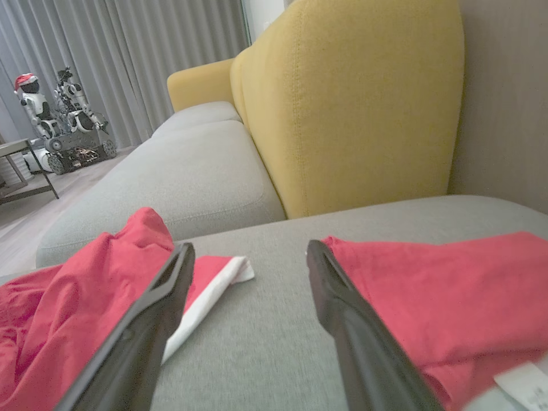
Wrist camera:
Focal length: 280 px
Operator: Estimate how far from the lens point column 537, row 47 is. [inches]
Robot: 15.5 inches
Operator: Where along the depth axis is point column 51, row 390, counting from the camera? [inches]
Robot: 6.9 inches
Operator: point column 336, row 278 or point column 95, row 126 nearer to camera
Robot: Point column 336, row 278
Operator: Give me the range from the camera to point column 534, row 113. [inches]
Robot: 16.5 inches
Operator: Roughly how far is point column 143, row 214 from point column 51, row 390 in the actual scene? [inches]
Robot: 9.7 inches
